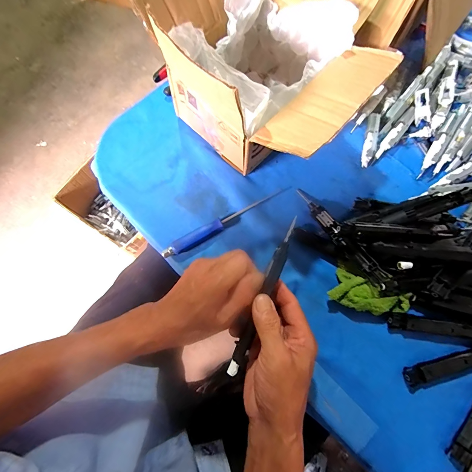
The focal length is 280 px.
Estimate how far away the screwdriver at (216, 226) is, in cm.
39.8
